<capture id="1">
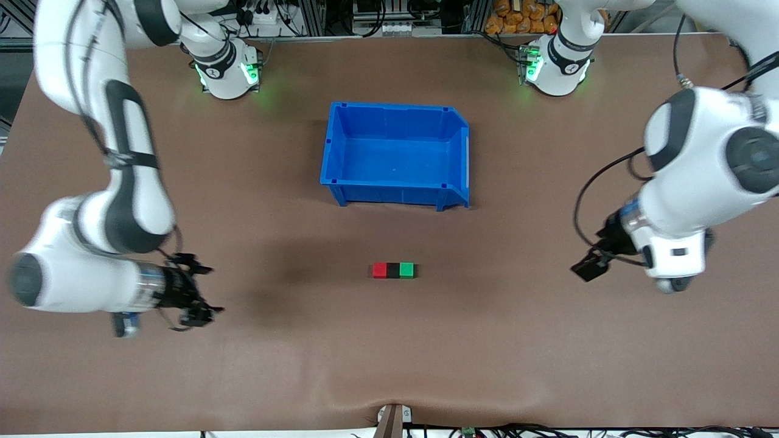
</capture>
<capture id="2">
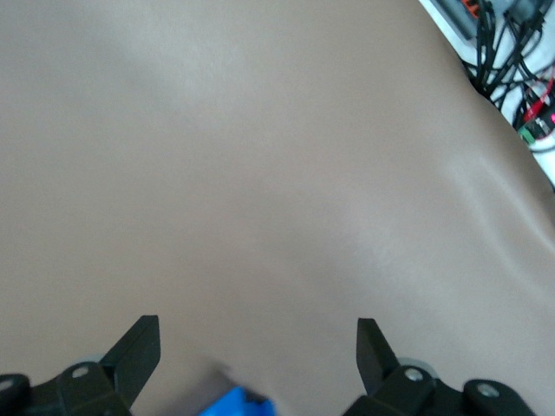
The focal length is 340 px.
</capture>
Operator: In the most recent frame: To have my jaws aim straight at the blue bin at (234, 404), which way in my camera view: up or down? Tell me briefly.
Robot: Down.
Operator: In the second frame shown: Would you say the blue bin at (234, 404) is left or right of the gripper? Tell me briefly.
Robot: Looks like left.
